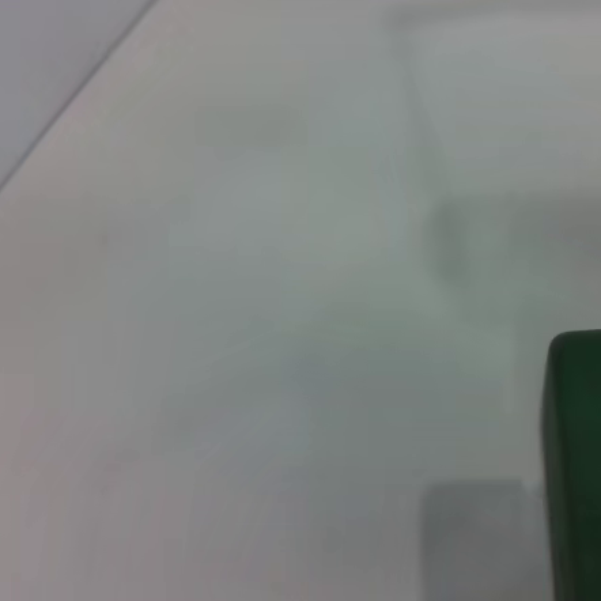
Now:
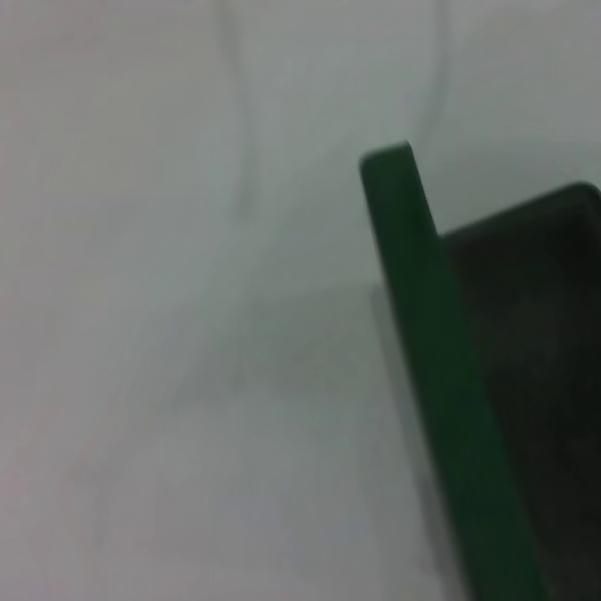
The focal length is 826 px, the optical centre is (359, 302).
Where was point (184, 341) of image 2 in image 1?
[455, 161]
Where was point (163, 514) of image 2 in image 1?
[402, 296]
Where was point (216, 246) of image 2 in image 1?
[509, 90]
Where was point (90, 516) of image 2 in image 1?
[327, 277]
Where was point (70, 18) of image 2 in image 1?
out of view
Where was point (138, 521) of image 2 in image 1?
[374, 295]
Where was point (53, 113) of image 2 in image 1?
out of view
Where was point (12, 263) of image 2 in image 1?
[295, 45]
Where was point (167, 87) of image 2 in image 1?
out of view
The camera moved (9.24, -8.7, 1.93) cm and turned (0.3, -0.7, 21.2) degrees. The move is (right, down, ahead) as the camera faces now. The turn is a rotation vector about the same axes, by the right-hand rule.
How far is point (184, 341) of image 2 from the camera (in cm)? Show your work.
In image 1: (455, 161)
Lens distortion: small
With the camera's turn undone = (455, 161) rotated by (-0.3, 0.7, -21.2) degrees = (408, 138)
Shift in x = 408 - 184 = 224 px
Pixels from centre = 408 - 359 = 49 px
Depth = (focal length * move right - pixels from centre * move ahead) / shift = (826 * 9.24 - 49 * 1.93) / 224 = (7632.24 - 94.57) / 224 = 7537.67 / 224 = 33.7 cm
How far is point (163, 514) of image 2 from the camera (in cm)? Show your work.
In image 1: (402, 296)
Lens distortion: small
With the camera's turn undone = (402, 296) rotated by (-0.3, 0.7, -21.2) degrees = (408, 283)
Shift in x = 408 - 163 = 245 px
Pixels from centre = 408 - 359 = 49 px
Depth = (focal length * move right - pixels from centre * move ahead) / shift = (826 * 9.24 - 49 * 1.93) / 245 = (7632.24 - 94.57) / 245 = 7537.67 / 245 = 30.8 cm
